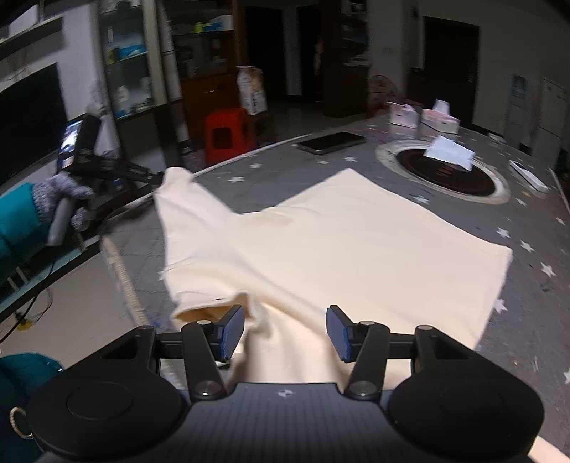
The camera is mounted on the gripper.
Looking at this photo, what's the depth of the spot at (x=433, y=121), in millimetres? Approximately 722 millimetres.
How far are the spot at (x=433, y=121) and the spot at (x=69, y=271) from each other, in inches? About 77.1 inches, straight-line.
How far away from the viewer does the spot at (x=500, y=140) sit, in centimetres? The depth is 70.1 centimetres.
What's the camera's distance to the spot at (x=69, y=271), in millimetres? Depth: 1201 millimetres.
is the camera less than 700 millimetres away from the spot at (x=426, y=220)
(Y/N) Y
